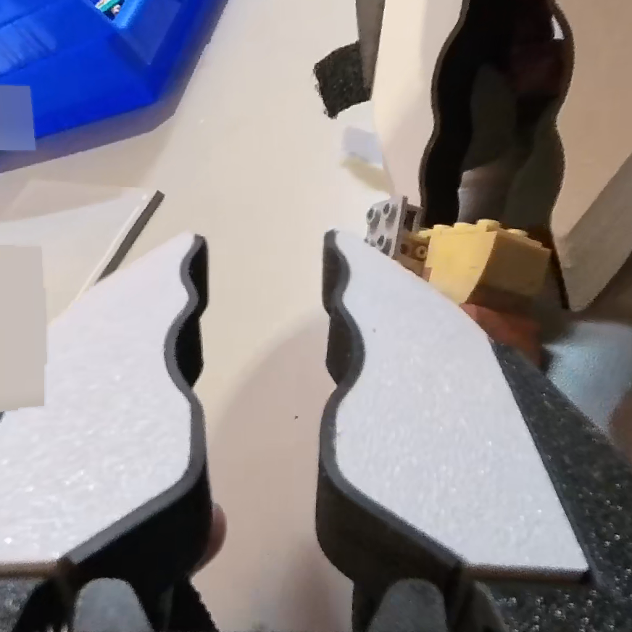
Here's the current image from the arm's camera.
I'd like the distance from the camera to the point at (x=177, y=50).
14.1 in
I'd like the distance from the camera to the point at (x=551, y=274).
5.6 in
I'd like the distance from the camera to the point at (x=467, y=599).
2.6 in
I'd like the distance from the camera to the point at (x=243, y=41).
13.3 in
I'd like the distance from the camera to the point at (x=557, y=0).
5.0 in
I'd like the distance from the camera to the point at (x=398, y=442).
3.1 in
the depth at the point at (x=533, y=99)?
8.1 in
